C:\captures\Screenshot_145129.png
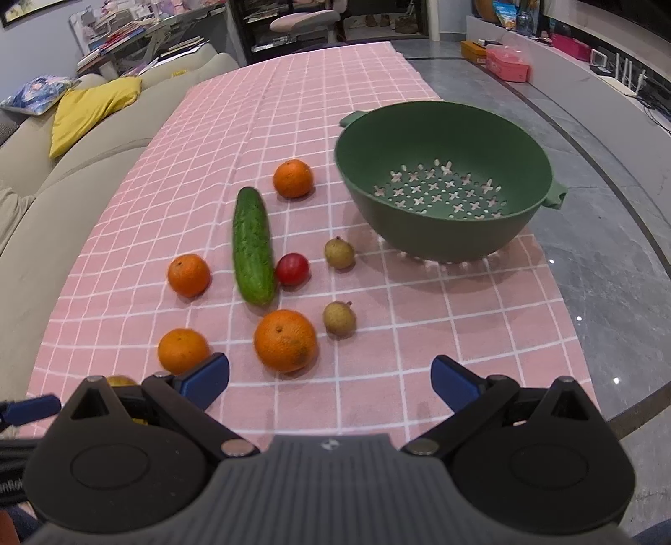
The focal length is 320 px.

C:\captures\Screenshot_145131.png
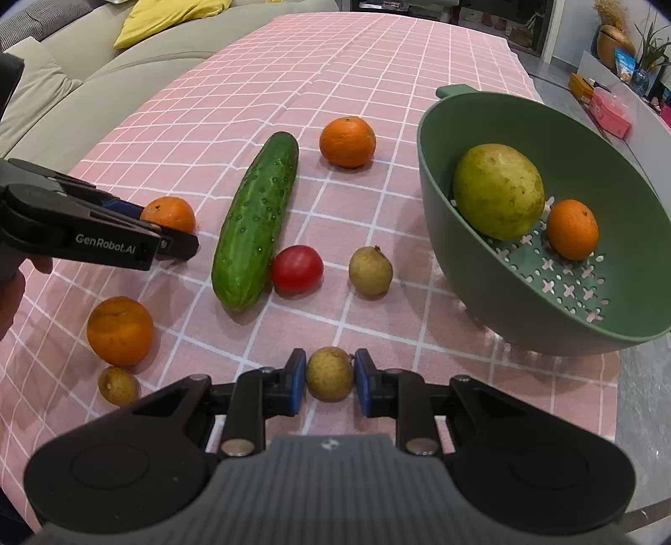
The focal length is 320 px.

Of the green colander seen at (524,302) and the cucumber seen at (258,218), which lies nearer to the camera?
The green colander

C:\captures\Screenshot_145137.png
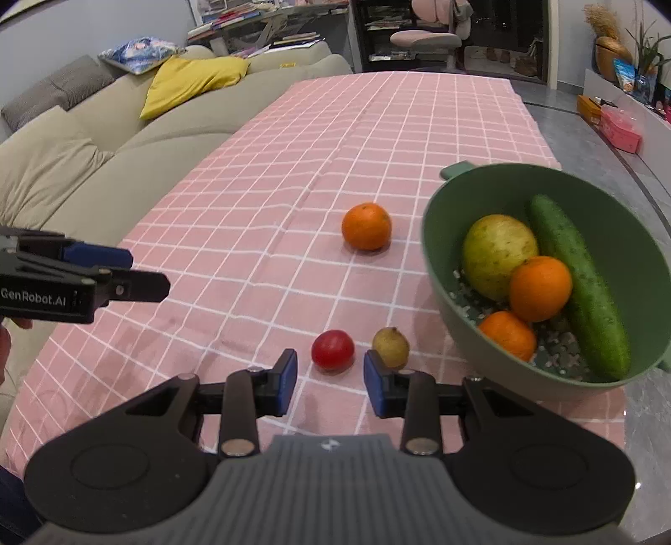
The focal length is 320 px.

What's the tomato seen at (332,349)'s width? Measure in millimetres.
31 millimetres

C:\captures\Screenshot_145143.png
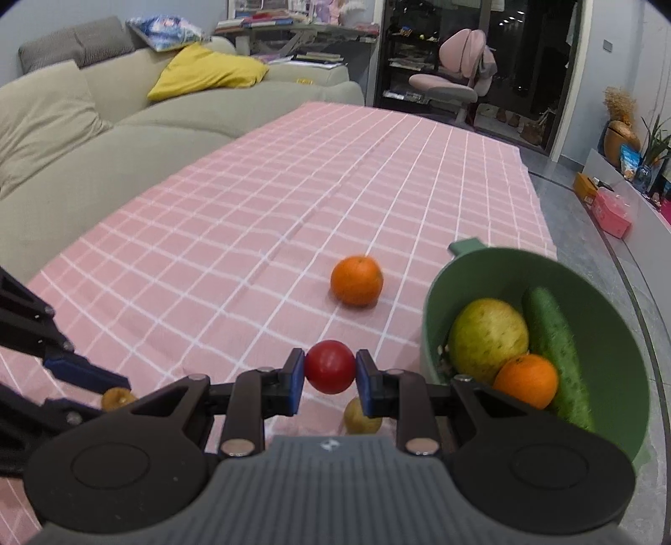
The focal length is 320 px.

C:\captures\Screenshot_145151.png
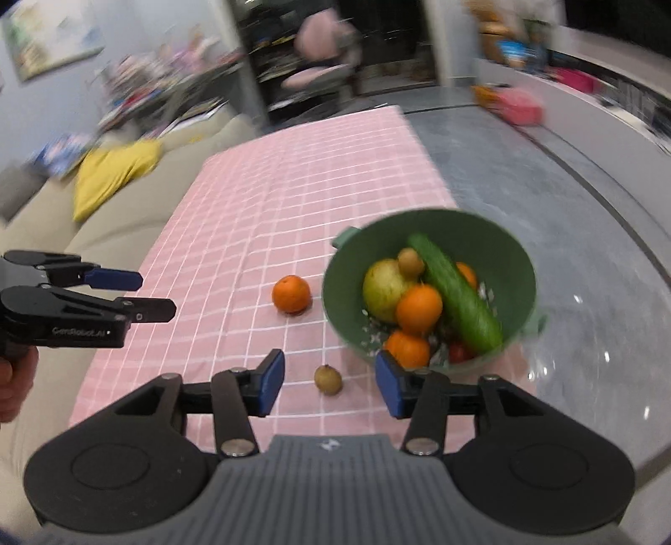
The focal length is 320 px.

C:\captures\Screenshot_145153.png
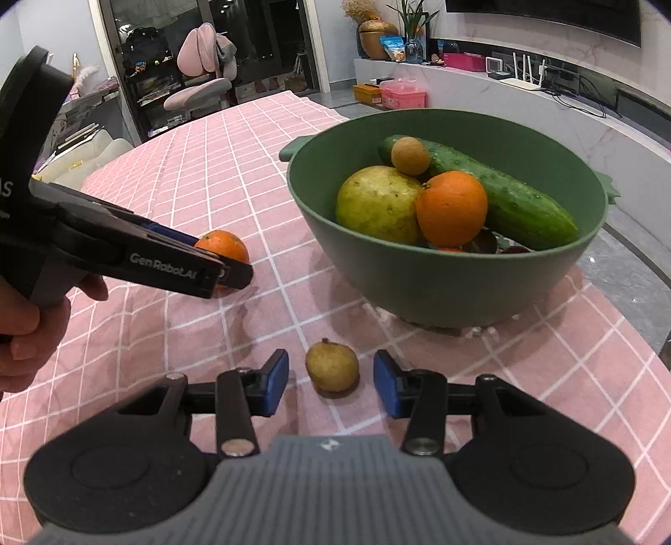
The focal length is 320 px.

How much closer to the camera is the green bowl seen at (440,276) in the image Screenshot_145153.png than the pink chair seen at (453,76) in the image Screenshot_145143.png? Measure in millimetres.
1683 millimetres

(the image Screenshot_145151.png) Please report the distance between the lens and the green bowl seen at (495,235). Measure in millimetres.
292 millimetres

